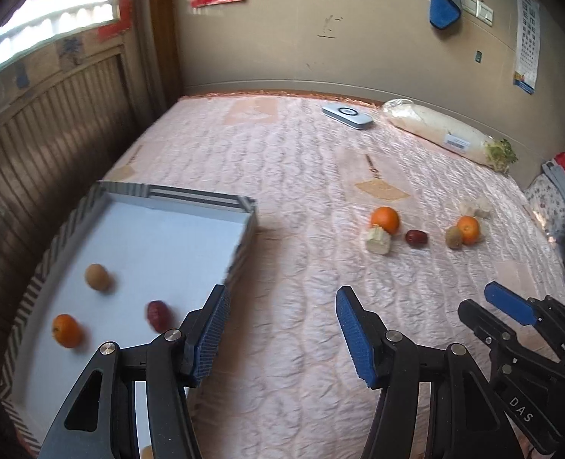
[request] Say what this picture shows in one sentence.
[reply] Black gripper fingers with blue tips are held over a table where small round items lie both in a white tray and loose on the surface.
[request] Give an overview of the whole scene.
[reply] A pale, mottled table holds a white tray with a patterned rim on the left and a loose group of small orange, brown, dark red and whitish items on the right. A plastic-wrapped package and a small white device with a dark oval lie near the back, by a beige wall. Black gripper fingers with blue tips reach in from the bottom and right edges.
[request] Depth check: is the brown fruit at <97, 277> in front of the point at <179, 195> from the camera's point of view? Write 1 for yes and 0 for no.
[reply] 1
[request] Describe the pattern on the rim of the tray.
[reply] Dark and light stripes
